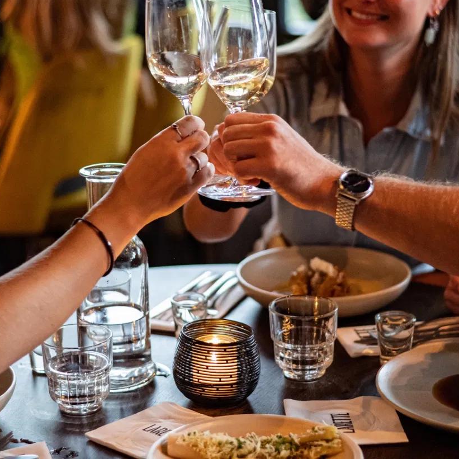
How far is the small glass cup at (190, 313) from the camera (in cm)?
145.9
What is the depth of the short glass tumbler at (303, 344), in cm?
132.6
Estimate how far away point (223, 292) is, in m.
1.588
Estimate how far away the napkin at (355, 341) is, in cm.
141.2
